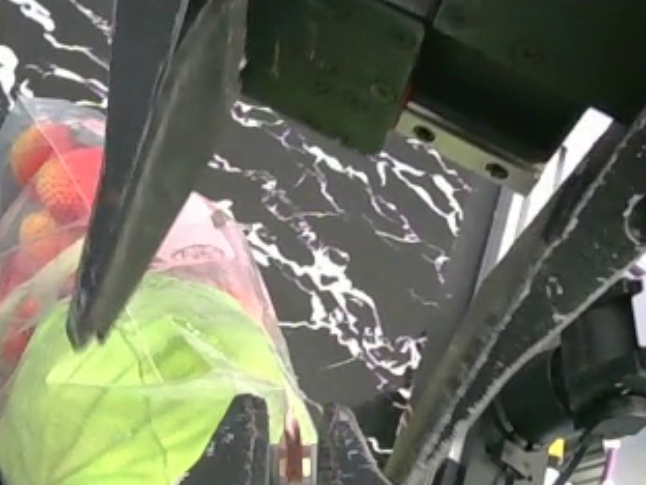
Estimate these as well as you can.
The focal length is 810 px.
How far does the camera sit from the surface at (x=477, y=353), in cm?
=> 15.4 cm
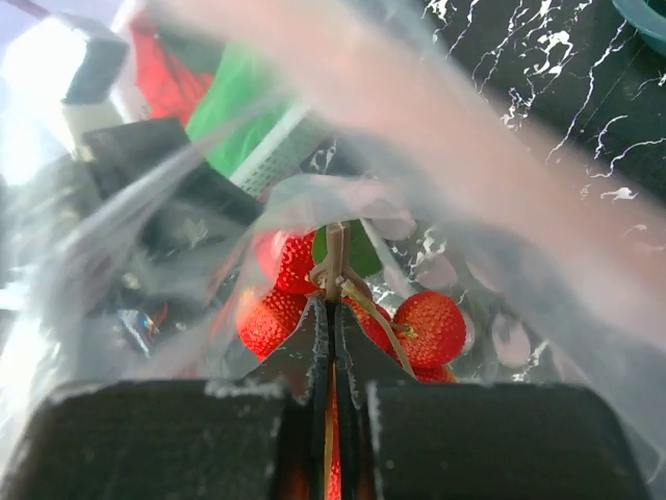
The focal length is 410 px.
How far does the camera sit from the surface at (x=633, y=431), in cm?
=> 29.5 cm
